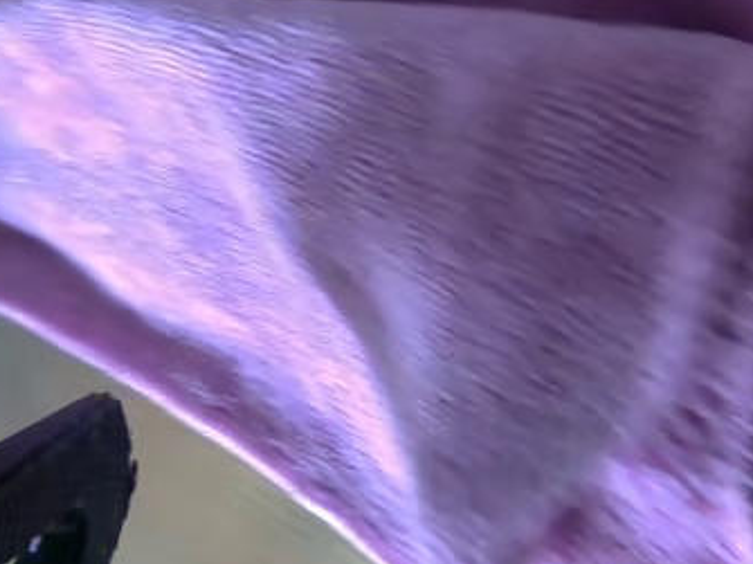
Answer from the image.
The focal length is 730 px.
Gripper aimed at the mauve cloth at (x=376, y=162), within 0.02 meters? nope
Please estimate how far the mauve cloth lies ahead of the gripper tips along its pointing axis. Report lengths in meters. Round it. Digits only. 0.02
